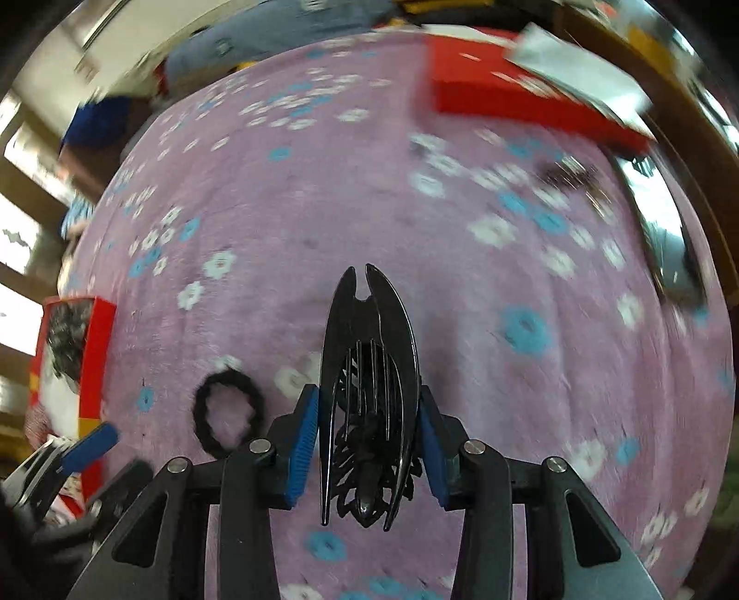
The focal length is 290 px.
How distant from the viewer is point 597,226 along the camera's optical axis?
0.464ft

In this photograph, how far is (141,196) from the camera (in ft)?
0.894

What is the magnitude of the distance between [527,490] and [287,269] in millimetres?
171

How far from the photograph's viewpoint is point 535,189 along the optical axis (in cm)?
15.8

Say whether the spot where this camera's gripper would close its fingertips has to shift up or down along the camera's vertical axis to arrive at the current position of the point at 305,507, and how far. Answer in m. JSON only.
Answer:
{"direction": "down", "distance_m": 0.069}

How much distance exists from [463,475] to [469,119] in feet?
0.836

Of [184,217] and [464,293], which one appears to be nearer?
[464,293]

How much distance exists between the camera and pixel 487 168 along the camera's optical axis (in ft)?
0.559

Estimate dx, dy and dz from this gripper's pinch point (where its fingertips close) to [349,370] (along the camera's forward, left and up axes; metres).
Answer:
(-0.017, 0.007, 0.016)

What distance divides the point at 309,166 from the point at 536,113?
205 millimetres

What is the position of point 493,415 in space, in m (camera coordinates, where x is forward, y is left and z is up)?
(0.128, -0.065, -0.049)

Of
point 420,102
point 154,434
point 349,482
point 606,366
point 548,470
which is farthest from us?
point 420,102

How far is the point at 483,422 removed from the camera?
128 millimetres

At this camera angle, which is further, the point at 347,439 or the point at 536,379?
the point at 536,379

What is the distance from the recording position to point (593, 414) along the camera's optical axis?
113 mm

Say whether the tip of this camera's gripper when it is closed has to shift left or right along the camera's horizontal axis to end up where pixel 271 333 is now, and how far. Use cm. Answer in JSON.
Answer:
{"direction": "left", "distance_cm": 5.8}

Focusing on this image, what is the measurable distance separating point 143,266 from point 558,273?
1.147 ft

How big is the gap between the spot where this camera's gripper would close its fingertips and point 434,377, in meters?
0.036

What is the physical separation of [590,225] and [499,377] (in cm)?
12.9

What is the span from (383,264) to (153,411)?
20.6 centimetres

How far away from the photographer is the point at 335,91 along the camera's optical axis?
0.789 feet

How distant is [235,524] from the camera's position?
46mm

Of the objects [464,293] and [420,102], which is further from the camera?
[420,102]

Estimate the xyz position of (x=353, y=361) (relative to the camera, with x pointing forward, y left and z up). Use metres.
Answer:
(0.115, 0.005, -0.018)

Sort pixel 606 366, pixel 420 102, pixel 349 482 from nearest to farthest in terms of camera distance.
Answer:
pixel 349 482 < pixel 606 366 < pixel 420 102

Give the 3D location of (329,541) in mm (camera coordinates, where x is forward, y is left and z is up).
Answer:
(122, 20, -125)

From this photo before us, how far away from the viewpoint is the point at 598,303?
0.129m
